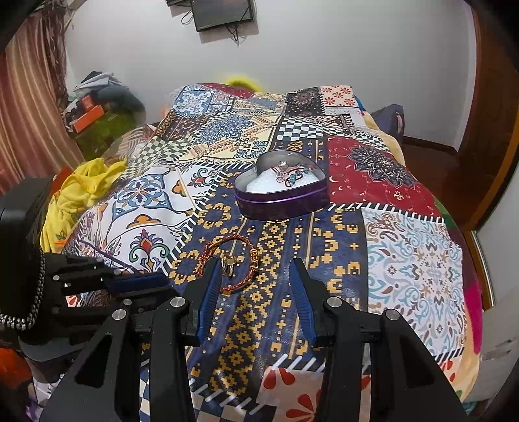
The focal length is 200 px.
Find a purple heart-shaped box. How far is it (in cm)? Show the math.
Location: (303, 200)
Endpoints: (235, 193), (325, 175)
Apparent span = sqrt((325 - 235)**2 + (193 - 175)**2) = 92 px
Real span ~ 9.6 cm
Depth = focal length * real span / apparent span = 200 * 9.6 / 92 = 20.9 cm
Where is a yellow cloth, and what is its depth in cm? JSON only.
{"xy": [90, 180], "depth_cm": 51.8}
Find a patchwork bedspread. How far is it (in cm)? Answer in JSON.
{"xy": [382, 246], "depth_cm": 14.6}
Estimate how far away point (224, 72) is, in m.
1.18
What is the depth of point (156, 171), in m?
0.30
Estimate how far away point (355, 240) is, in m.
0.16
